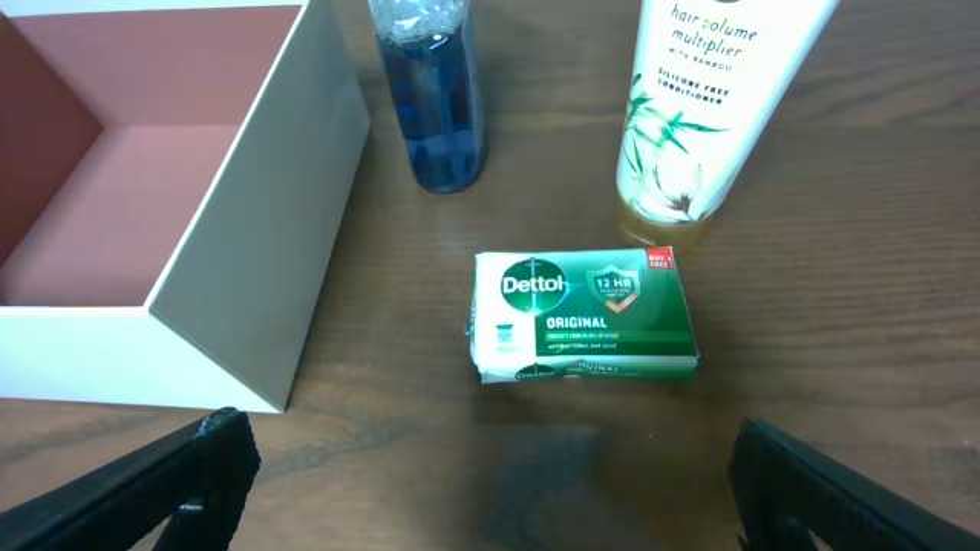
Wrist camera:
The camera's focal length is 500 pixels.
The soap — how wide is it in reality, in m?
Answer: 0.052 meters
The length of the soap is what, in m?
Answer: 0.085 meters
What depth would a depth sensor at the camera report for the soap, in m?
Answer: 0.193 meters
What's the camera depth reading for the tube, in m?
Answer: 0.168 meters
